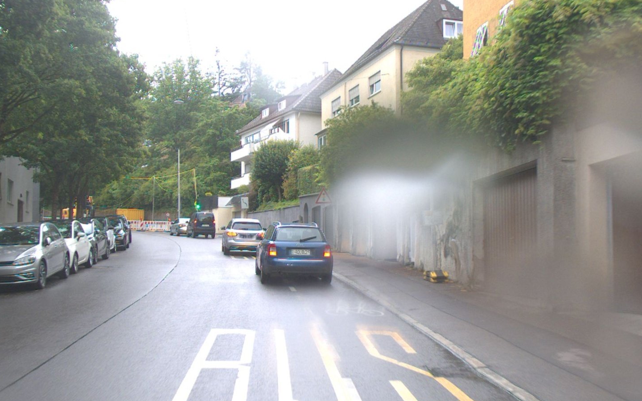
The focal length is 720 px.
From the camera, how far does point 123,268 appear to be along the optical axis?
21718 mm

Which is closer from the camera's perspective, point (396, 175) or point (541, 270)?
point (541, 270)

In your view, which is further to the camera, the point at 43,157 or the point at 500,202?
the point at 43,157

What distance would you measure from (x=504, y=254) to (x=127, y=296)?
7589 mm

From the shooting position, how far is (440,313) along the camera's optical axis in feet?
39.1

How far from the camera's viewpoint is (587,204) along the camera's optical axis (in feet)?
37.7

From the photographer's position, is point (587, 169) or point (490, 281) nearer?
point (587, 169)

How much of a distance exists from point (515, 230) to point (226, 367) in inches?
328

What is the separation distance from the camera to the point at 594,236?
37.2ft

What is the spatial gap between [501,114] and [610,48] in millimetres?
2156

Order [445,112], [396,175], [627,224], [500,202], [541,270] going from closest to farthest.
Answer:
[627,224] → [541,270] → [500,202] → [445,112] → [396,175]

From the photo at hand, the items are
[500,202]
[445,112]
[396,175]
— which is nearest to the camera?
[500,202]

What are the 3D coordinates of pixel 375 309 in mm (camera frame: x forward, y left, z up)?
(12723, -958, -1853)

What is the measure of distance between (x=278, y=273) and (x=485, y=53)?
6.55 metres

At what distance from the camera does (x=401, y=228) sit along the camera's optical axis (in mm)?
22550

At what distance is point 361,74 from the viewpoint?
48.9 m

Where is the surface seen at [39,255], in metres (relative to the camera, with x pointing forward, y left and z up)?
(16.17, 6.32, -1.18)

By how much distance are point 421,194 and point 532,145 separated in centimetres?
597

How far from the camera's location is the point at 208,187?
259ft

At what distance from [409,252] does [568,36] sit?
11400 mm

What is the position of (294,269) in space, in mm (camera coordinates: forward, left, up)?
(16504, 617, -1505)

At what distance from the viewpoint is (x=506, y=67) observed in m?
12.7

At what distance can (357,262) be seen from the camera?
2459 cm
